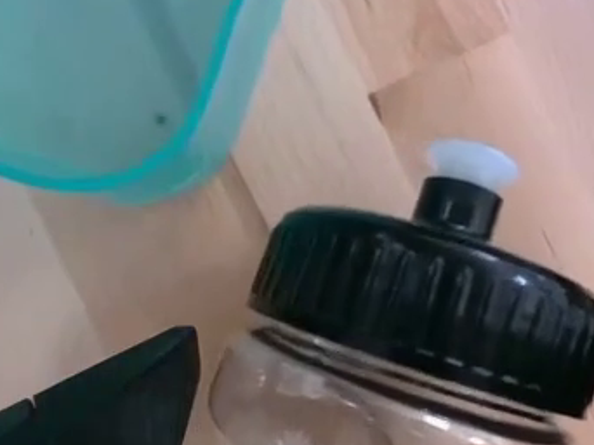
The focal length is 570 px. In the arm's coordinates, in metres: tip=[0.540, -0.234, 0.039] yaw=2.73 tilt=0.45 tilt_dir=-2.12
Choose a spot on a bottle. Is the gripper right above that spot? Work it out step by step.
Bottle: pixel (405, 385)
Spot straight below the gripper: (418, 355)
Offset right in the picture ≈ -0.004 m
Offset up in the picture ≈ -0.003 m
Picture right, in the arm's axes = (cos(yaw), sin(yaw)) = (cos(2.73), sin(2.73)) = (-0.916, 0.400)
Picture up, in the arm's axes = (-sin(yaw), cos(yaw)) = (-0.400, -0.916)
Move = offset right · picture right + offset up · picture up = -0.004 · (-0.916, 0.400) + (-0.003) · (-0.400, -0.916) = (0.005, 0.001) m
Goal = tip + move = (0.540, -0.234) + (0.005, 0.001) = (0.545, -0.233) m
Length of the move = √(0.005² + 0.001²) = 0.005 m
Lined up (within 0.02 m)? 0.005 < 0.02, so yes
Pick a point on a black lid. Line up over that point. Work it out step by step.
Black lid: pixel (402, 287)
Spot straight below the gripper: (418, 355)
Offset right in the picture ≈ -0.006 m
Offset up in the picture ≈ 0.013 m
Picture right, in the arm's axes = (cos(yaw), sin(yaw)) = (cos(2.73), sin(2.73)) = (-0.916, 0.400)
Picture up, in the arm's axes = (-sin(yaw), cos(yaw)) = (-0.400, -0.916)
Move = offset right · picture right + offset up · picture up = -0.006 · (-0.916, 0.400) + 0.013 · (-0.400, -0.916) = (0.000, -0.014) m
Goal = tip + move = (0.540, -0.234) + (0.000, -0.014) = (0.540, -0.248) m
Length of the move = √(0.000² + (-0.014)²) = 0.014 m
Lined up before the move (within 0.02 m)? 0.014 < 0.02, so yes
